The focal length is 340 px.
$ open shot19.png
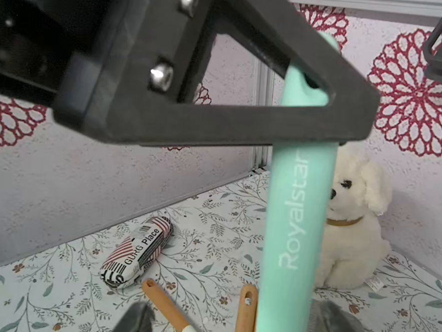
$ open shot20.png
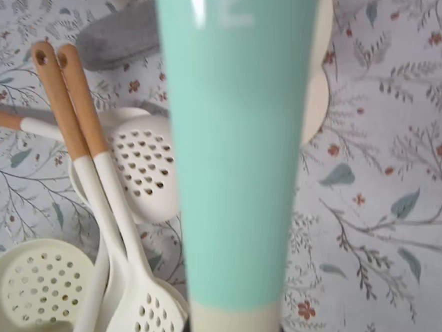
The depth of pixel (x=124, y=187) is 13.5 in.
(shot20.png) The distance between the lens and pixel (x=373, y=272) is 11.7 in.
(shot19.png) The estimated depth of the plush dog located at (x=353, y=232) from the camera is 21.0 in.
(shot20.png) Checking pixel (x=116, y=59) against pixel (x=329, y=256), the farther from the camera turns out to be pixel (x=116, y=59).
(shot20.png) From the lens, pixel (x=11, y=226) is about 16.3 in away.
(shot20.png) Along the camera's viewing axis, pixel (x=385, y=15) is 13.9 in out.
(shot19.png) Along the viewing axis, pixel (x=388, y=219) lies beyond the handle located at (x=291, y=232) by 23.2 in.
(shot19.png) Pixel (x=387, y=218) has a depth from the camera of 27.3 in.
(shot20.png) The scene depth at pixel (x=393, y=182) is 12.2 in.
